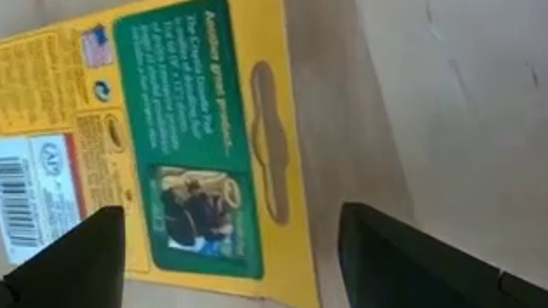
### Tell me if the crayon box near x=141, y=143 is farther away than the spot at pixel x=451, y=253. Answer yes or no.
Yes

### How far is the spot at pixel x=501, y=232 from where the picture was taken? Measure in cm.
11.2cm

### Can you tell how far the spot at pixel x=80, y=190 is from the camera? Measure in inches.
6.0in

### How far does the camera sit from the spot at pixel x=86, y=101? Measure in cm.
14.4cm

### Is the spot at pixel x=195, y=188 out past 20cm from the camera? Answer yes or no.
No

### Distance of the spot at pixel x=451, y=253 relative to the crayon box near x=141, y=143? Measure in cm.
7.7cm

